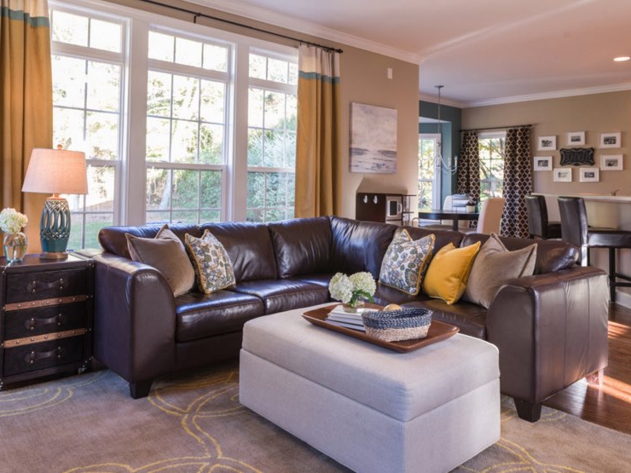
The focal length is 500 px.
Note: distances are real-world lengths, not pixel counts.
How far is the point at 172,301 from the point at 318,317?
33.3 inches

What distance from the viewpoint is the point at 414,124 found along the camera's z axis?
6.16 m

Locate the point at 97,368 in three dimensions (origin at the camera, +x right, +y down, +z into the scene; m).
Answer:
(-1.30, 0.79, 2.98)

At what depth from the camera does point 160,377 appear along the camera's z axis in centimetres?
278

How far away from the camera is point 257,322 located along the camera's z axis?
238 cm

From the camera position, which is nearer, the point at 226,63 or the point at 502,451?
the point at 502,451

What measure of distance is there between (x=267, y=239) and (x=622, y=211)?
3570 mm

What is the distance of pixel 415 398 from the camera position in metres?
1.68

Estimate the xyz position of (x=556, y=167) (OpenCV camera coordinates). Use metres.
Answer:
(3.82, -1.10, 8.03)

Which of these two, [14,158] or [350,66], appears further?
[350,66]

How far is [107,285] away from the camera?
2744 millimetres

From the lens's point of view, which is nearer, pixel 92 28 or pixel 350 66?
pixel 92 28

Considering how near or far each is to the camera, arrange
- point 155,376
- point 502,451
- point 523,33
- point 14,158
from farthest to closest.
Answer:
point 523,33 > point 14,158 > point 155,376 > point 502,451

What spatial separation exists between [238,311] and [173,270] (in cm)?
45

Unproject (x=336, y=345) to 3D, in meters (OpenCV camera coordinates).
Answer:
(0.08, 0.44, 2.01)

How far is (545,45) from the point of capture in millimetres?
5554

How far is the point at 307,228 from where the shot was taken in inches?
162

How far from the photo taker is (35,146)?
3.37 m

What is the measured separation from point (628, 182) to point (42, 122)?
7510mm

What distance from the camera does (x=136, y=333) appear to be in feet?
8.22

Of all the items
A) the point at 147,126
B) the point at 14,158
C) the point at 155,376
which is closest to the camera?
the point at 155,376

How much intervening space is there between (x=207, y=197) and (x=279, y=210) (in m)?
0.81

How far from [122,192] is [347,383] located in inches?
112
